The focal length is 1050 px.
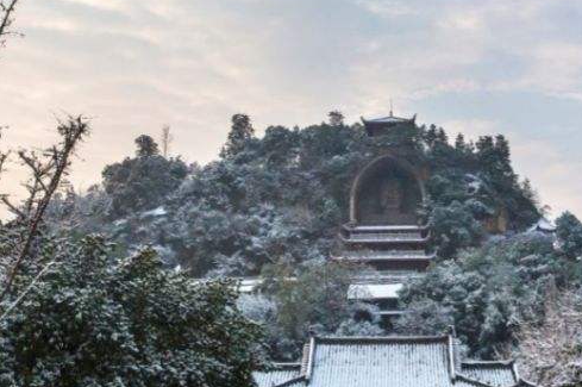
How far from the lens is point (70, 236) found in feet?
97.1

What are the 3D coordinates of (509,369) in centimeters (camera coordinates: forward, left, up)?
(4682, -986, -796)

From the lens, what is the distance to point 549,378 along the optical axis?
127 feet

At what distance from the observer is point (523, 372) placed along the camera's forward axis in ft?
157

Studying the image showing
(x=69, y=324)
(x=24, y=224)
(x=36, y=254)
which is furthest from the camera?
(x=69, y=324)

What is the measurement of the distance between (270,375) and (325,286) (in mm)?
30101

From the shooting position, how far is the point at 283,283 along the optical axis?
75.0 meters

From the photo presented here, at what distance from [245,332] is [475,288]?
46850 millimetres

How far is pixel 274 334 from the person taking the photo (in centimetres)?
7266

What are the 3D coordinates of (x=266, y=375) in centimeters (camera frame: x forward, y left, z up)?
(4796, 108, -820)

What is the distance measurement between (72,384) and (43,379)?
0.79 m

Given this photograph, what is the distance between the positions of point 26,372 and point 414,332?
163ft

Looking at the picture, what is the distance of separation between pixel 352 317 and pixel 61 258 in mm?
51536

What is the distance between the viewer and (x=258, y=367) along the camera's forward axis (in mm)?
36673

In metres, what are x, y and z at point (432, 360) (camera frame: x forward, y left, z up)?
(47.42, -6.42, -7.56)

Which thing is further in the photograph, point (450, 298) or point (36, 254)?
point (450, 298)

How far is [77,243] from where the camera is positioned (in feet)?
102

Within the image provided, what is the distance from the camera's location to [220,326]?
109 ft

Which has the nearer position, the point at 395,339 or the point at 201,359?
the point at 201,359

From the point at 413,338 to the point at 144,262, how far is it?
2069 centimetres

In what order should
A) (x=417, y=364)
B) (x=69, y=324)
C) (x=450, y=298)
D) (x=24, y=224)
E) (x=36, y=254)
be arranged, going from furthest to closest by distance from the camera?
1. (x=450, y=298)
2. (x=417, y=364)
3. (x=69, y=324)
4. (x=36, y=254)
5. (x=24, y=224)

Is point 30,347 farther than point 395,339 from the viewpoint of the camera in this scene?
No

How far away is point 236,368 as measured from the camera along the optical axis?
33427mm
